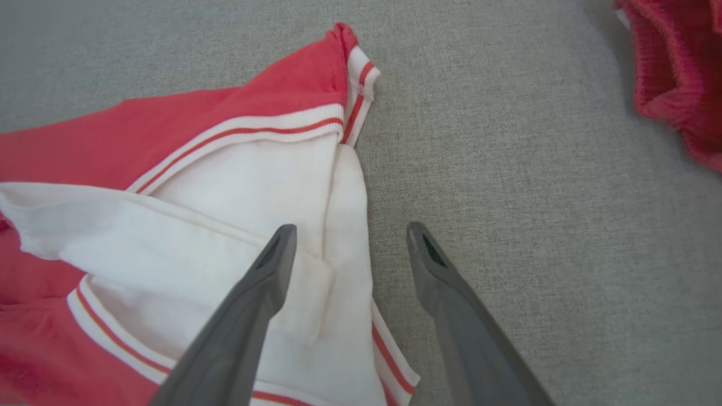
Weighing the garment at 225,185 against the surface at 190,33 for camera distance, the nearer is the garment at 225,185.
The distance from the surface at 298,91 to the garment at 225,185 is 0.059 m.
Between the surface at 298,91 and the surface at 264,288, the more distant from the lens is the surface at 298,91.
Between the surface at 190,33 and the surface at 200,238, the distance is 0.157 m.
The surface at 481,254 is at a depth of 0.126 m.
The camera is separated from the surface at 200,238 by 0.124 m.
